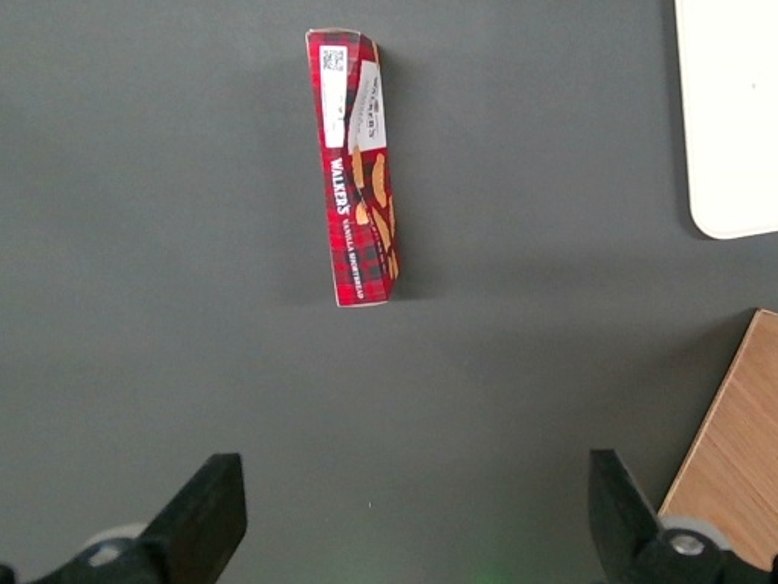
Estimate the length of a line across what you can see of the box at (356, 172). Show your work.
True size ≈ 20.9 cm
Edge pixels: (340, 30), (371, 303)
Size in pixels = √((371 − 340)² + (303 − 30)²) = 275 px
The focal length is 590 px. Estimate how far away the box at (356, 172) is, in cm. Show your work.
Depth = focal length × true size / size in pixels = 590 × 20.9 / 275 = 44.8 cm
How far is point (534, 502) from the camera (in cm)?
63.9
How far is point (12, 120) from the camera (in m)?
0.539
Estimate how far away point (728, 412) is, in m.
0.575
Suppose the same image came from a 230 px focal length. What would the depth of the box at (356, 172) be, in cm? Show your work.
Depth = focal length × true size / size in pixels = 230 × 20.9 / 275 = 17.5 cm
